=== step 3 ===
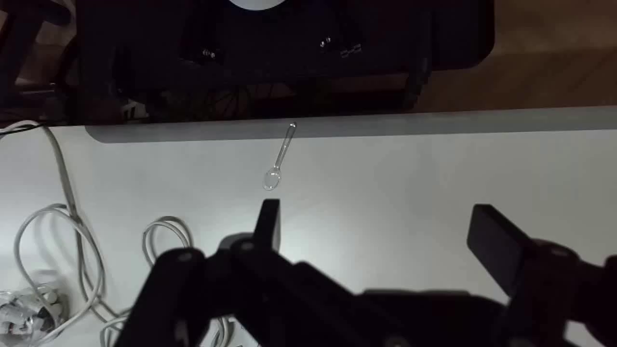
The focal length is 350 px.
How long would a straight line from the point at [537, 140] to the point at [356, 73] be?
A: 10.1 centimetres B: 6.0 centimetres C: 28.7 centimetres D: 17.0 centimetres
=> C
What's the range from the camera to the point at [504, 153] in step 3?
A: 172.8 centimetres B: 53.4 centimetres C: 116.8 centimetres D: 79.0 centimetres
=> B
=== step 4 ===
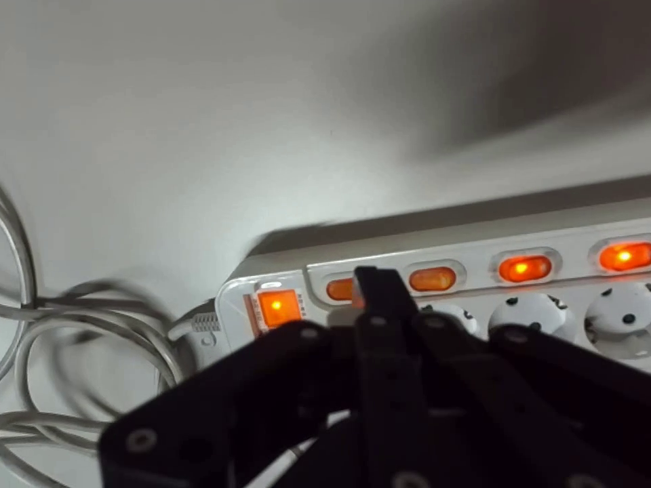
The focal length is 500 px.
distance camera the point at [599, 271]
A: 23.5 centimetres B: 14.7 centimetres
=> A
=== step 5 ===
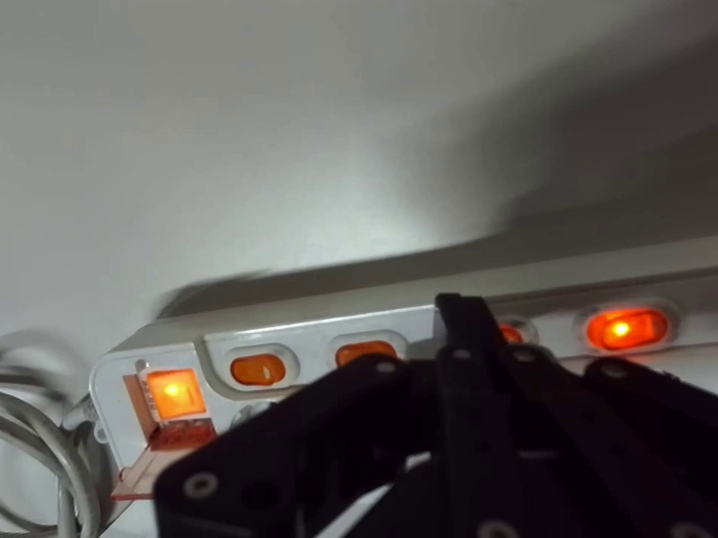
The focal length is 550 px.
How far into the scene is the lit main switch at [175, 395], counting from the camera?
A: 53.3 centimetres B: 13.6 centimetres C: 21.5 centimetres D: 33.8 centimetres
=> C
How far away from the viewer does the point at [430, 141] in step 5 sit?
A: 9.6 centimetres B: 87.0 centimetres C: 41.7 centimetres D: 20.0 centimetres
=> D
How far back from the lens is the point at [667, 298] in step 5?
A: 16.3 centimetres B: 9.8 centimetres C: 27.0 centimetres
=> A
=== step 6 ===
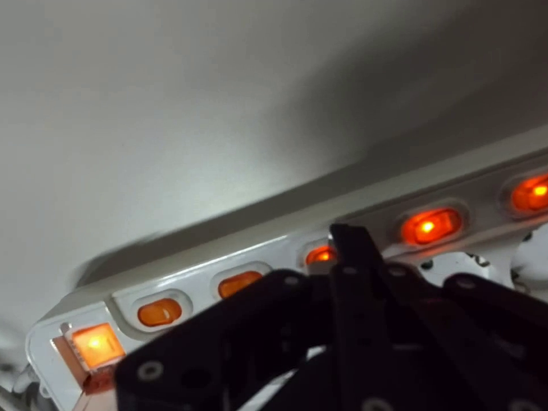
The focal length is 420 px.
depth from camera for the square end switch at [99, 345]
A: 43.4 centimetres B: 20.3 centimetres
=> B
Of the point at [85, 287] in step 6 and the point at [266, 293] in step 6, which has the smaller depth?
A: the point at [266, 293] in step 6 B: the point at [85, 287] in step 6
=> A
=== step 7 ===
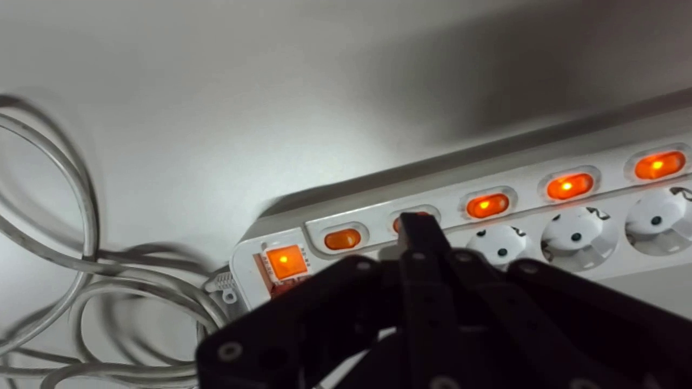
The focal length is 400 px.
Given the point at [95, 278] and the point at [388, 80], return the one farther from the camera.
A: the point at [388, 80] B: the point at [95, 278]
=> B
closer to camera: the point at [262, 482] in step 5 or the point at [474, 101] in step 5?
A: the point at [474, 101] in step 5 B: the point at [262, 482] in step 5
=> B
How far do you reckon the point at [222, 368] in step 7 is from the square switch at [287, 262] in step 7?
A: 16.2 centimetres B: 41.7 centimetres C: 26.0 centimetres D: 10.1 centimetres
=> A
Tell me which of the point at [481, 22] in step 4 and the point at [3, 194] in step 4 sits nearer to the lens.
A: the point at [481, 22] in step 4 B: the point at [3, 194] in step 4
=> A
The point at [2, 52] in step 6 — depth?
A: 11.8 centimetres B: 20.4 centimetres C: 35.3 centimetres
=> B
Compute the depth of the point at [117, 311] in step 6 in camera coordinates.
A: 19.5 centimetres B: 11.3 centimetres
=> A
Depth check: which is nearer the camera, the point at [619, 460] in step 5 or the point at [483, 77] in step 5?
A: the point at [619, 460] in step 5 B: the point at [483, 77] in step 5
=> A
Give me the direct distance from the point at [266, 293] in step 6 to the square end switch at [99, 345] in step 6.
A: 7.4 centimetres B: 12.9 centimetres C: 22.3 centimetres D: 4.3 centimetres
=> B
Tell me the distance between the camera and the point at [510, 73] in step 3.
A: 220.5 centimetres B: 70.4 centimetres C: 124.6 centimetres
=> C
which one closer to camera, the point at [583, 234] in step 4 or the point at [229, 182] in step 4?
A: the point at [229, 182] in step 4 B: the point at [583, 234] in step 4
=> B
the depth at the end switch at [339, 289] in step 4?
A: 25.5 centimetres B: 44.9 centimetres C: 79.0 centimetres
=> A
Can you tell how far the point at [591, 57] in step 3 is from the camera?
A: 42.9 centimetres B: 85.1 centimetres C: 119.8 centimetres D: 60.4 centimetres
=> C
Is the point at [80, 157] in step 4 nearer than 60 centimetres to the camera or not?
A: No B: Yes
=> B
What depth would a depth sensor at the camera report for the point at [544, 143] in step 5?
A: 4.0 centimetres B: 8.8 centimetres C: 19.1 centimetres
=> C
